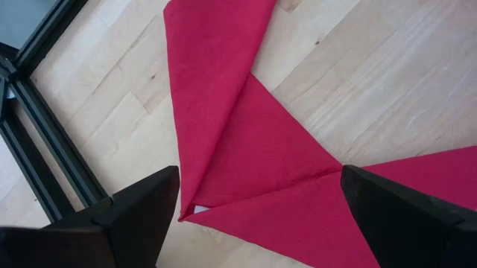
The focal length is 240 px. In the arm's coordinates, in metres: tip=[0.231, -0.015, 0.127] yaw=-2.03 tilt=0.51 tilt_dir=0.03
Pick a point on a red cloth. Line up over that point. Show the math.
Red cloth: at (261, 173)
Where the gripper would land: (286, 168)
Error right in the picture ≈ -0.026 m
Error up in the picture ≈ -0.006 m
Picture right, in the arm's axes = (cos(yaw), sin(yaw)) = (cos(-2.03), sin(-2.03)) = (-0.443, -0.896)
Picture up, in the arm's axes = (-sin(yaw), cos(yaw)) = (0.896, -0.443)
Move = error right × picture right + error up × picture up = -0.026 × (-0.443, -0.896) + (-0.006) × (0.896, -0.443) = (0.006, 0.026) m
Target = tip + move = (0.231, -0.015) + (0.006, 0.026) = (0.237, 0.011) m
Length of the move = √(0.006² + 0.026²) = 0.027 m
Lined up to begin with (within 0.02 m)? 0.027 ≥ 0.02, so no
